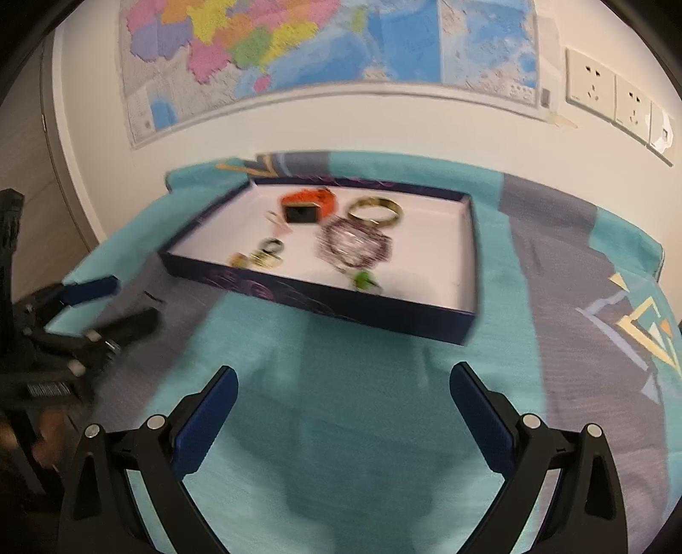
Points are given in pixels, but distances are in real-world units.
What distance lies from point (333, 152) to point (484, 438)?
0.395 meters

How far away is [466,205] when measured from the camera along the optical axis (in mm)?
261

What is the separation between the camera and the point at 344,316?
0.180 m

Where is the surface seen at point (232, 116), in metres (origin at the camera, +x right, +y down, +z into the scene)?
(-0.201, -0.325, 0.366)

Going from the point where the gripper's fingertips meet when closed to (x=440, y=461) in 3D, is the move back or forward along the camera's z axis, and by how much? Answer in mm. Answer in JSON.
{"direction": "back", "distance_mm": 20}

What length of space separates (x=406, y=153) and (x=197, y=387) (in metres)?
0.374

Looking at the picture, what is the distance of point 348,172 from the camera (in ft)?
1.183

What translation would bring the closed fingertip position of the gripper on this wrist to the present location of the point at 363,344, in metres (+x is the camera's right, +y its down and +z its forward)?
(0.013, -0.004, 0.039)

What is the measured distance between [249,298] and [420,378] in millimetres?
146

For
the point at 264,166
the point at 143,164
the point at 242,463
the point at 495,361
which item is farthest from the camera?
the point at 143,164

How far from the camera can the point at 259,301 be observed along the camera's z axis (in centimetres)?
20.3

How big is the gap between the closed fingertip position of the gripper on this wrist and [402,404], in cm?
4.2

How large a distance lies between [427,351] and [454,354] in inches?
0.72

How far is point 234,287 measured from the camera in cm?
20.7

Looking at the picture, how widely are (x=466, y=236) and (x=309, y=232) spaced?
6.37 inches

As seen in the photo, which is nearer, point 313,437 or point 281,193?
point 313,437

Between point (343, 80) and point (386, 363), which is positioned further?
point (343, 80)

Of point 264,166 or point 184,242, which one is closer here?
point 184,242

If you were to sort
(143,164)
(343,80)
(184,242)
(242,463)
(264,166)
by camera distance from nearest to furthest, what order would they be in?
(242,463), (184,242), (343,80), (264,166), (143,164)

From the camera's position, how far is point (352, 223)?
0.244 m

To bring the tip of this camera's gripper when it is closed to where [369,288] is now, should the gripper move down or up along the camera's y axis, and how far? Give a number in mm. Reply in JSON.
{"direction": "up", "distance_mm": 42}

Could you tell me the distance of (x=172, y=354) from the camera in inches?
6.69

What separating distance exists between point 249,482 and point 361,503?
6.0cm

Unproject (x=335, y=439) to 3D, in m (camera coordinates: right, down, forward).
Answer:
(-0.004, 0.077, 0.125)

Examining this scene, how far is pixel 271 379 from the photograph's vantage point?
15.4 centimetres

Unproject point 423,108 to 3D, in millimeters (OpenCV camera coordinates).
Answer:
(110, -252, 275)

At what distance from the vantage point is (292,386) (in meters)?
0.150
